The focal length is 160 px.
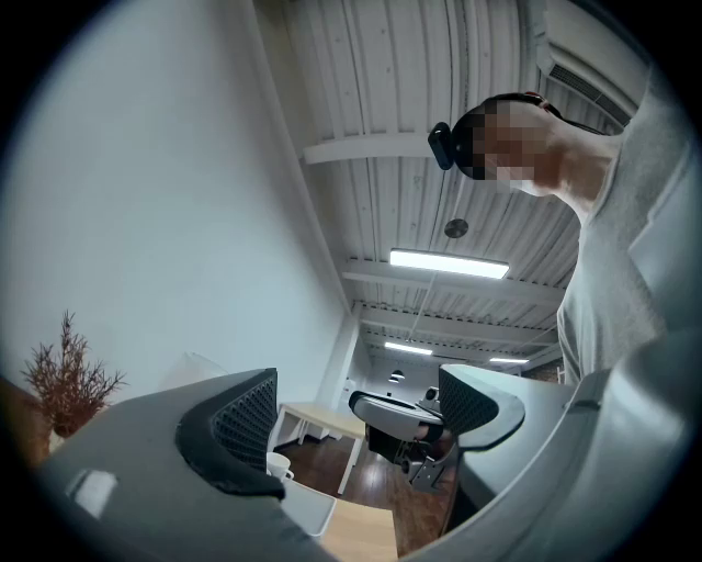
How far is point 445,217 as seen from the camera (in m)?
1.59

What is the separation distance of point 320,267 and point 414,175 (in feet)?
4.89

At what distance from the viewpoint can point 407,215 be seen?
69.08 inches

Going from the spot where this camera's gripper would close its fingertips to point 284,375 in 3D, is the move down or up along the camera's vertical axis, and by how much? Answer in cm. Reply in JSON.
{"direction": "down", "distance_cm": 95.1}

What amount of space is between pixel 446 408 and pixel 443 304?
3087mm

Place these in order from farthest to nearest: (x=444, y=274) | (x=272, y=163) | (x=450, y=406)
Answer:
1. (x=444, y=274)
2. (x=272, y=163)
3. (x=450, y=406)

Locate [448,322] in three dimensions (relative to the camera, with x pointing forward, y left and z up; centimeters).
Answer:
(303.6, -193.3, -84.0)

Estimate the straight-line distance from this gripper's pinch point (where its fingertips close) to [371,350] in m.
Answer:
4.75

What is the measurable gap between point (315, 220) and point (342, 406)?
3.28 m

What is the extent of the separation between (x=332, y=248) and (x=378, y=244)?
62.8cm

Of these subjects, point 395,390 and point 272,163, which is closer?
point 272,163

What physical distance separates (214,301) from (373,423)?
1131 millimetres

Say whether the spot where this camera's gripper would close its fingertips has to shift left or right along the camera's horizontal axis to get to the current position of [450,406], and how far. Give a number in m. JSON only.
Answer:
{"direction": "right", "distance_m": 0.042}

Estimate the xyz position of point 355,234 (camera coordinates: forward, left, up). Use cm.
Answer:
(219.4, -4.5, 63.1)

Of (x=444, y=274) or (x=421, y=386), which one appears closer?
(x=444, y=274)

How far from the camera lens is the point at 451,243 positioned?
179.7cm

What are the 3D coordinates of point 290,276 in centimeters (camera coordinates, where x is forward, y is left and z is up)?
(154.2, 60.4, 4.6)

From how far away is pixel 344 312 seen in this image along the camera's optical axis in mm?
3169

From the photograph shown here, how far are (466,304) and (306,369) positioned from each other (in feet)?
8.94

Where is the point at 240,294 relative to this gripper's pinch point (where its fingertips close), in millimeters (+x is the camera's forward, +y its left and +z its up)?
(929, 797, -45)

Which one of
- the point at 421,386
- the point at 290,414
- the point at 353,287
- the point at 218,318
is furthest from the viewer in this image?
the point at 421,386

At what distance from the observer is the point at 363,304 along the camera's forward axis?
3639mm

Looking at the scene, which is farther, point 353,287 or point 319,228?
point 353,287

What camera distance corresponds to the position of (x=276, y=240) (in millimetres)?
1327

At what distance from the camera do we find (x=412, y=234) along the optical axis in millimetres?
1926

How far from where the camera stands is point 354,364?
3.75 m

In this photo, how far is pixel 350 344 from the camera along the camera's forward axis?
2806 mm
